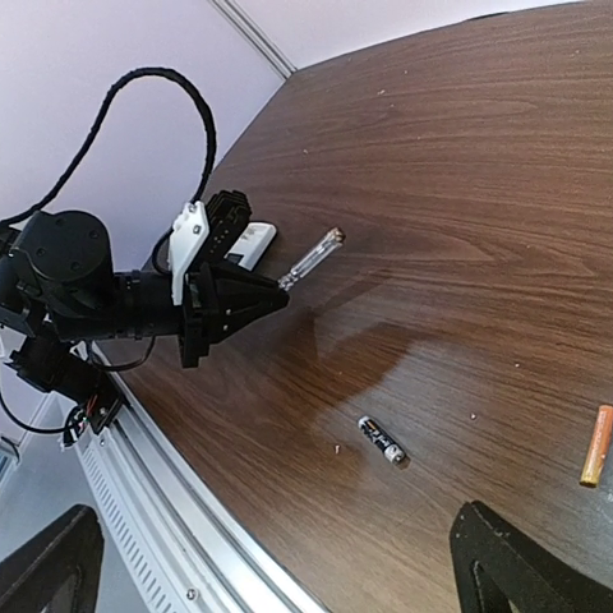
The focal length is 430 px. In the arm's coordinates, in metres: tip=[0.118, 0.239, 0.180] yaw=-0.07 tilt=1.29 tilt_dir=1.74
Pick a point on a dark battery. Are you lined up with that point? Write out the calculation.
Dark battery: pixel (368, 424)
Going straight down, the gripper lands at: (482, 573)
Offset right in the image: about -0.051 m
Offset up in the image: about 0.115 m
Image right, in the arm's axes = (cos(yaw), sin(yaw)) = (cos(-0.07), sin(-0.07)) = (0.998, -0.070)
Image up, in the arm's axes = (-sin(yaw), cos(yaw)) = (0.070, 0.998)
Move = offset right * image right + offset up * image up = -0.051 * (0.998, -0.070) + 0.115 * (0.070, 0.998) = (-0.043, 0.118) m
Target = tip + move = (0.118, 0.239) + (-0.043, 0.118) = (0.075, 0.357) m
Distance to move = sqrt((-0.043)^2 + 0.118^2) = 0.126 m
Lined up (within 0.02 m)? 0.126 >= 0.02, so no
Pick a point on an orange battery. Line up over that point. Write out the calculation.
Orange battery: pixel (600, 441)
Going straight down, the gripper lands at: (482, 573)
Offset right in the image: about 0.084 m
Offset up in the image: about 0.044 m
Image right, in the arm's axes = (cos(yaw), sin(yaw)) = (cos(-0.07), sin(-0.07)) = (0.998, -0.070)
Image up, in the arm's axes = (-sin(yaw), cos(yaw)) = (0.070, 0.998)
Move = offset right * image right + offset up * image up = 0.084 * (0.998, -0.070) + 0.044 * (0.070, 0.998) = (0.087, 0.038) m
Target = tip + move = (0.118, 0.239) + (0.087, 0.038) = (0.205, 0.277) m
Distance to move = sqrt(0.087^2 + 0.038^2) = 0.095 m
Already lined up (within 0.02 m)? 0.095 >= 0.02, so no
